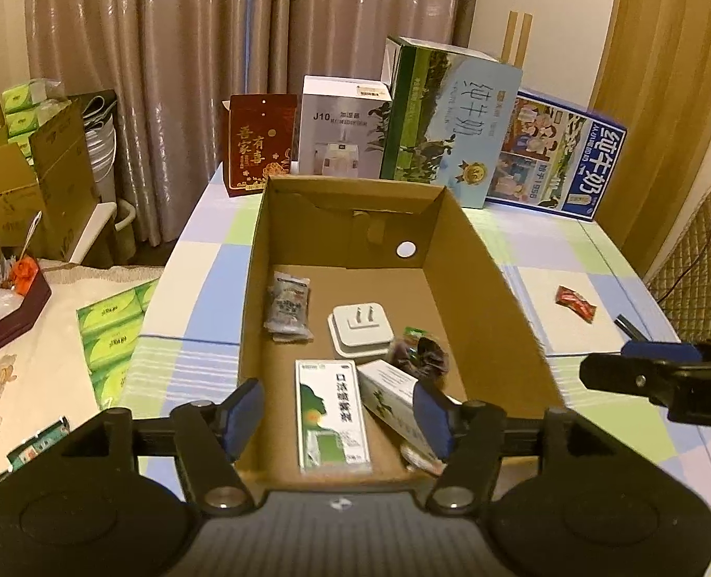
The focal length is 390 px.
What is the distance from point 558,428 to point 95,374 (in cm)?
65.5

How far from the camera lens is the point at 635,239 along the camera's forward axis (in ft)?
3.012

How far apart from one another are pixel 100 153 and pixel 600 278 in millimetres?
1532

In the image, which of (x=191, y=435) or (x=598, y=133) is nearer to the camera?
(x=191, y=435)

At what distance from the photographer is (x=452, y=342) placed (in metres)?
0.423

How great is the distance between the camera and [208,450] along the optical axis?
74 millimetres

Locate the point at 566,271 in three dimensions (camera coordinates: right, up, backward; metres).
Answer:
(0.351, 0.029, -0.579)

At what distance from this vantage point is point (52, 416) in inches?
20.37

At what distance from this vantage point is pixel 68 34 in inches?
39.74

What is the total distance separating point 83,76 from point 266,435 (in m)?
1.699

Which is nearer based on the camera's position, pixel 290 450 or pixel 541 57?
pixel 290 450

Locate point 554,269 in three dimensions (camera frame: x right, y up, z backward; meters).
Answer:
(0.326, 0.031, -0.577)

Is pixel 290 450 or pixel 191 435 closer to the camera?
pixel 191 435

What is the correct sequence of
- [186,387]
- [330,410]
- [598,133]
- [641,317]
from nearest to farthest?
[330,410], [186,387], [641,317], [598,133]

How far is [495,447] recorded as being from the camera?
0.253 feet

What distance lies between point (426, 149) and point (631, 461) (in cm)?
59.7

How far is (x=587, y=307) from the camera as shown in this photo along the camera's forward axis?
50.3 centimetres

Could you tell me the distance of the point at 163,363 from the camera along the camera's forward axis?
0.362 m

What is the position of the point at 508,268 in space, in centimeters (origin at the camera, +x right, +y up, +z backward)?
(23.4, 3.1, -56.1)

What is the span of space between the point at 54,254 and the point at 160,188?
0.737m

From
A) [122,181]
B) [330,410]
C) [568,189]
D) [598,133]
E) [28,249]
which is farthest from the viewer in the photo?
[122,181]

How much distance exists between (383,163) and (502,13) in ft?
2.862

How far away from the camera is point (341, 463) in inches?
11.10
